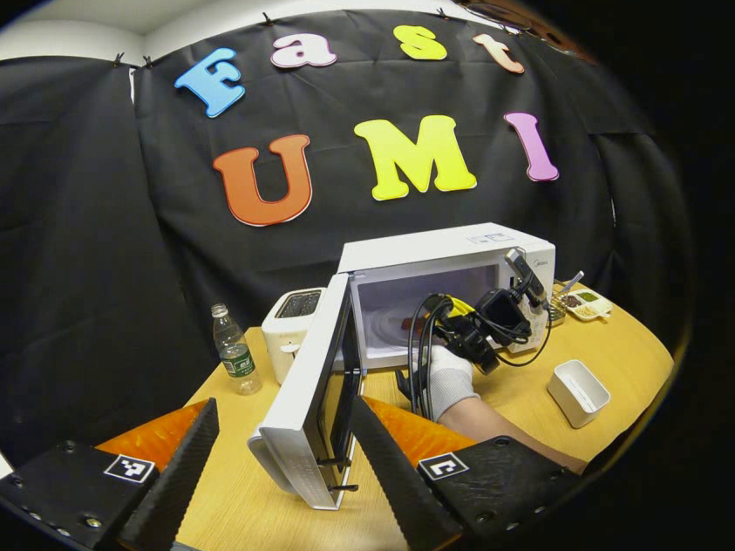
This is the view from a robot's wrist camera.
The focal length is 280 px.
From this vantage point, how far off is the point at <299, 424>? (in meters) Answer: 0.134
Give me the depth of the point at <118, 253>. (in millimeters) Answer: 529
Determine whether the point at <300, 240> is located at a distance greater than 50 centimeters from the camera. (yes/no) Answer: Yes
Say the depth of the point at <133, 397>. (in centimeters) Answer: 51.0
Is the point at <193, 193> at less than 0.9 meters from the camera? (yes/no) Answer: Yes
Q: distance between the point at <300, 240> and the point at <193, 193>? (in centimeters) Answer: 36.9
